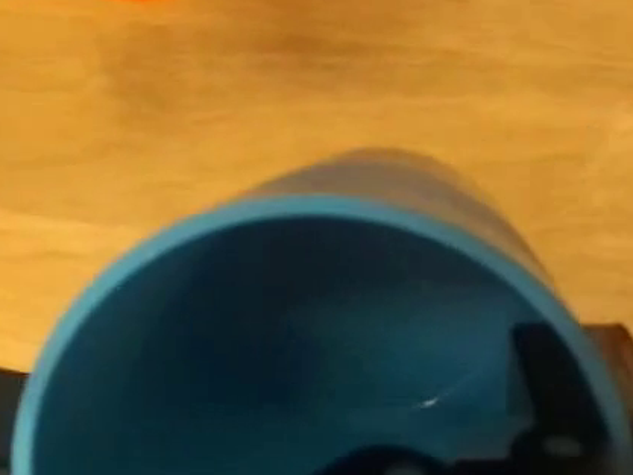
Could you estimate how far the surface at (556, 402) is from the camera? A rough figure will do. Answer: 0.14 m.
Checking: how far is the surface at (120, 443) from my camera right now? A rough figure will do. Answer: Approximately 0.17 m.
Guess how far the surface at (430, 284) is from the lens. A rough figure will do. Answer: It's roughly 0.21 m from the lens.
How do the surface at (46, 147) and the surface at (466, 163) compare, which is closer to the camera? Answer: The surface at (466, 163), it seems.
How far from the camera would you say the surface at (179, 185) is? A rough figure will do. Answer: 0.41 m, roughly.
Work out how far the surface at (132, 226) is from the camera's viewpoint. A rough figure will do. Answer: About 0.42 m.
